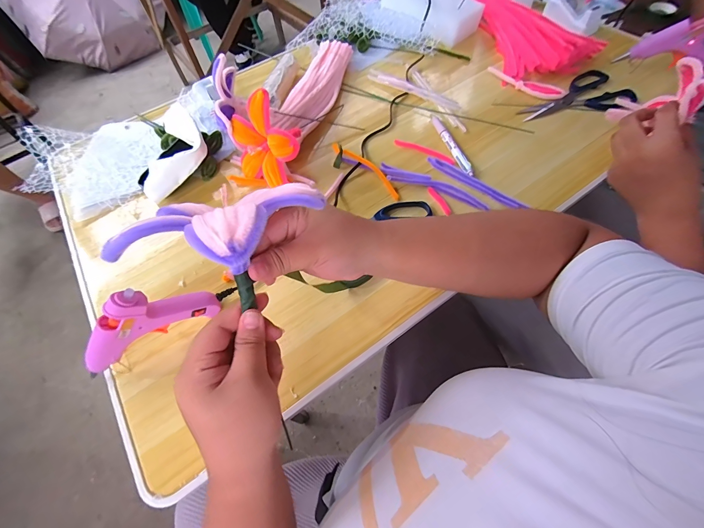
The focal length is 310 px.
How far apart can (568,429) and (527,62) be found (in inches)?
22.30

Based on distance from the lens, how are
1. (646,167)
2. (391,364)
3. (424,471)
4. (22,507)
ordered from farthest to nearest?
(22,507) → (391,364) → (646,167) → (424,471)

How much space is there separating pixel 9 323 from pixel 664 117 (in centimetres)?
182.7

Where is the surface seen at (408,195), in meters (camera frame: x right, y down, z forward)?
(0.078, -0.094, 0.431)

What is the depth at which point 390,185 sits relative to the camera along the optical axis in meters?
0.43

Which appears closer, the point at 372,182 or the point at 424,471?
the point at 424,471

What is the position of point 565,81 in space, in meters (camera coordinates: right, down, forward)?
(0.362, -0.309, 0.528)

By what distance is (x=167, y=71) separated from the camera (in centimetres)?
188.3

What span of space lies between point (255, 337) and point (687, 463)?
0.25 m

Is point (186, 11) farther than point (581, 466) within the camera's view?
Yes

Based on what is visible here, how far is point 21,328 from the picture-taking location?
3.716 feet

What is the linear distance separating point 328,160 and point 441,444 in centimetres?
40.1

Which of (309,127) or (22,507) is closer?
(309,127)

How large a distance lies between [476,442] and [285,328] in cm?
21.2

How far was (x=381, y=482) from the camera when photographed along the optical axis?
0.763 ft

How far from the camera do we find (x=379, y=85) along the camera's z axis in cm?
56.0

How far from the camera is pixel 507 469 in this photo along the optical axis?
0.20 meters

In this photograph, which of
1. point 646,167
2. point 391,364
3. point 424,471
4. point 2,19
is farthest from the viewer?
point 2,19

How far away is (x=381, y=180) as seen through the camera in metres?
0.44

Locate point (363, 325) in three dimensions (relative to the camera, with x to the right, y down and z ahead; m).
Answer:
(0.013, 0.069, 0.353)

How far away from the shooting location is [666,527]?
0.14 m

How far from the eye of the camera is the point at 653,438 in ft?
0.56

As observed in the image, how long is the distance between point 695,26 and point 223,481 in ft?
2.67
